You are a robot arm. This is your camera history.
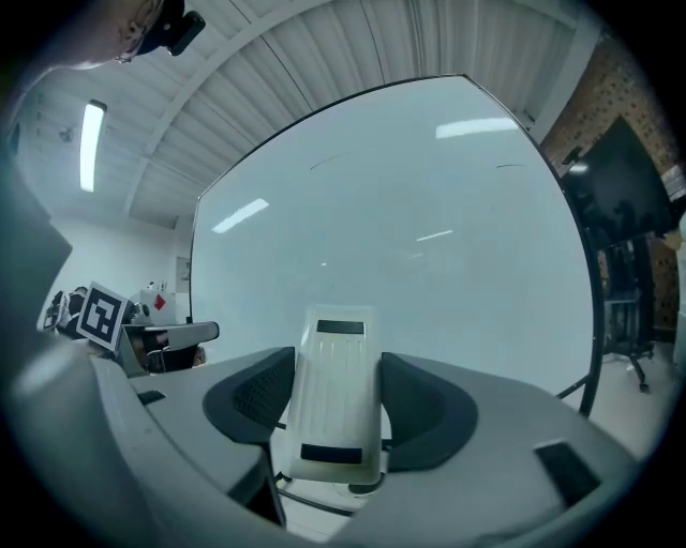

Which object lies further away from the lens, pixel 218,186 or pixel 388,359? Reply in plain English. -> Pixel 218,186 is deeper.
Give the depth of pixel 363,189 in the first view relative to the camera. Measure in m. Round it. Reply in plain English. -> Roughly 0.29 m from the viewpoint.
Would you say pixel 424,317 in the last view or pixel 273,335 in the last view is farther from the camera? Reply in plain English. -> Pixel 273,335 in the last view is farther.
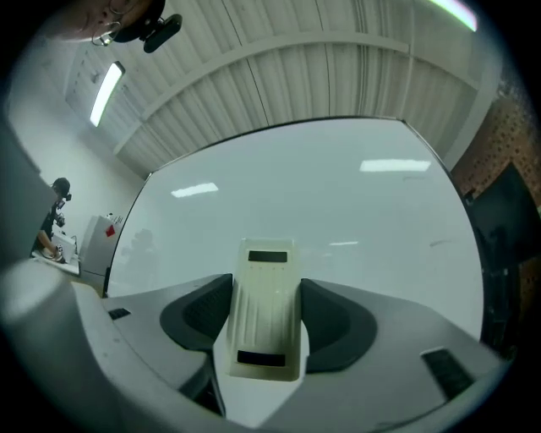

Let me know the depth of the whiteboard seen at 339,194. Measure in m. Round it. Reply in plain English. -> It's 0.19 m away.
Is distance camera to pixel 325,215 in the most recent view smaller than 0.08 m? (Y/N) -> N
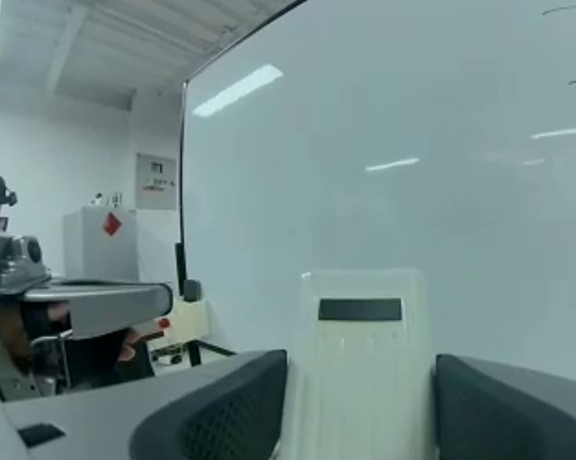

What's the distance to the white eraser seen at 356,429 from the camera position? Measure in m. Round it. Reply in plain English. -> 0.08 m.
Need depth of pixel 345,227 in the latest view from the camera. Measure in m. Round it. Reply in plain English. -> Approximately 0.48 m.
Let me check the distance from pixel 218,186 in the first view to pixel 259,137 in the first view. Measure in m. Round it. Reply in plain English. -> Roughly 1.28 m in a straight line.
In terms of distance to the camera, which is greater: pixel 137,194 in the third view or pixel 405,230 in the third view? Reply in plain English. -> My answer is pixel 137,194 in the third view.
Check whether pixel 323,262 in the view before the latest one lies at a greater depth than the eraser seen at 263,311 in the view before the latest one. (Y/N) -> Y
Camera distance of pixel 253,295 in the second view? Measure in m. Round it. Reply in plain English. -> It's 0.08 m away.
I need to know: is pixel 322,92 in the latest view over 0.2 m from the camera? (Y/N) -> Y
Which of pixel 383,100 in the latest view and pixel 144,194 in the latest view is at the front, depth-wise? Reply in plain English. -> Pixel 383,100 in the latest view, it seems.
